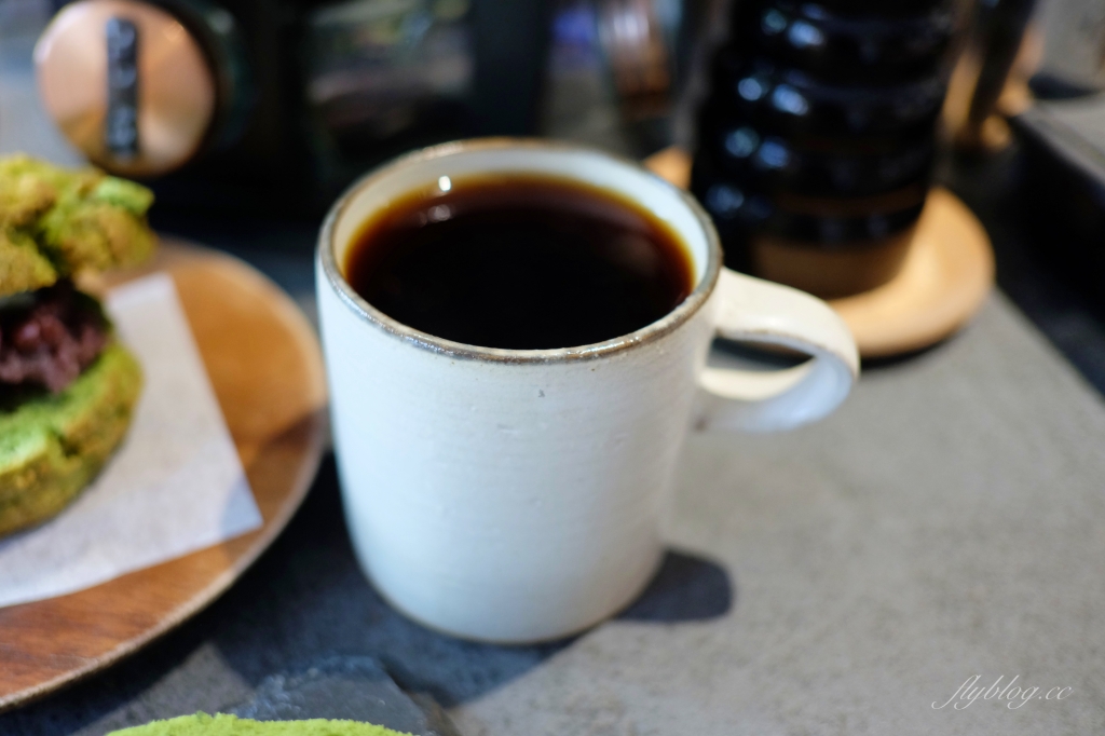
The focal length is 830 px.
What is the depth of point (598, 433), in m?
0.16
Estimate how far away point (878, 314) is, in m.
0.32
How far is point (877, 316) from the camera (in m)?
0.32
